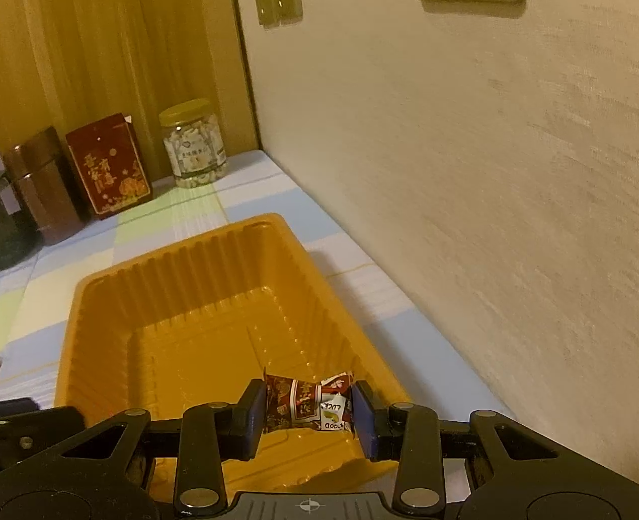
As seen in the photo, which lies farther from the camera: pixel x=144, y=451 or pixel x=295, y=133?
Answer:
pixel x=295, y=133
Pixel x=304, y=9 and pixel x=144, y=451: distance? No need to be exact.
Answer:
428 mm
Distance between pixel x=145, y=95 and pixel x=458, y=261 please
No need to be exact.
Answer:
614 mm
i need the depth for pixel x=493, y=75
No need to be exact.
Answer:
170 mm
